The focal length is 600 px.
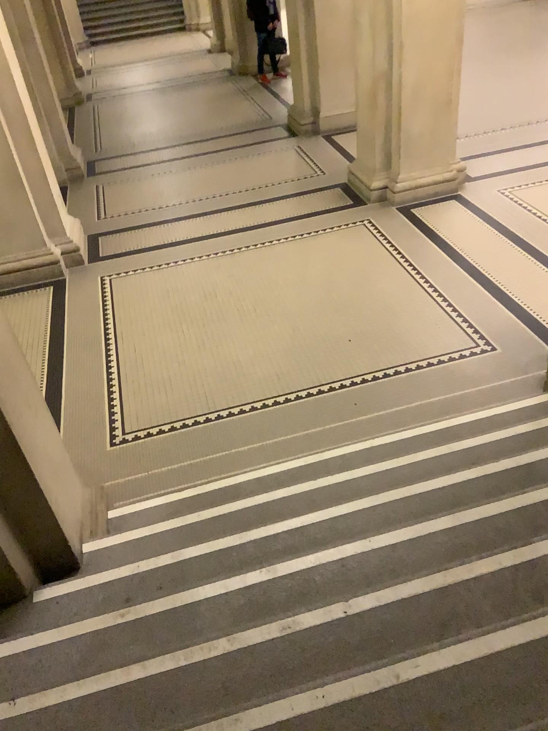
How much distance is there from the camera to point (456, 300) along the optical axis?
477 cm

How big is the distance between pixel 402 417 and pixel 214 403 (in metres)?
1.27

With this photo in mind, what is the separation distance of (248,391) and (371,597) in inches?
90.5

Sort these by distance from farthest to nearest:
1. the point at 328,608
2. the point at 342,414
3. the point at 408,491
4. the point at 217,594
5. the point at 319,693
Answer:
the point at 342,414 → the point at 408,491 → the point at 217,594 → the point at 328,608 → the point at 319,693

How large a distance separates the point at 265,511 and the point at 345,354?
5.84ft

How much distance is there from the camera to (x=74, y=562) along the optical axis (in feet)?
9.00

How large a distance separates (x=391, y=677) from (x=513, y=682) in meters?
0.32

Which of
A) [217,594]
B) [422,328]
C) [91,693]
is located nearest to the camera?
[91,693]

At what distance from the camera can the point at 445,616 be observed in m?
1.92

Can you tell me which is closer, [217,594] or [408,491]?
[217,594]

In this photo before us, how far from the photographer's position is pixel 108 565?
2.68 metres

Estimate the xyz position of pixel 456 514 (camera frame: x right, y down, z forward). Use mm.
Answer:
(758, 644, 2486)

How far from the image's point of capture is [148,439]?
3.94m

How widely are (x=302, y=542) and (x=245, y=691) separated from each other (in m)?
0.82

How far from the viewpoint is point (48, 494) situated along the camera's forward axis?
99.1 inches

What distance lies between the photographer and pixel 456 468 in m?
2.93

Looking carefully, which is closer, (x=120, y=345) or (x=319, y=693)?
(x=319, y=693)

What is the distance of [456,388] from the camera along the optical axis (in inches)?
157

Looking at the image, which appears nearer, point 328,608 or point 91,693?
point 91,693

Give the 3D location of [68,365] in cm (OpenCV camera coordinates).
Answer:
(-158, 6, 466)

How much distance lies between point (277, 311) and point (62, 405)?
1823 mm

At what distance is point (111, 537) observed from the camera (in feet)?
9.70

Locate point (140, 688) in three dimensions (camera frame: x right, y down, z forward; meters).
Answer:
(-0.41, 1.02, 1.86)
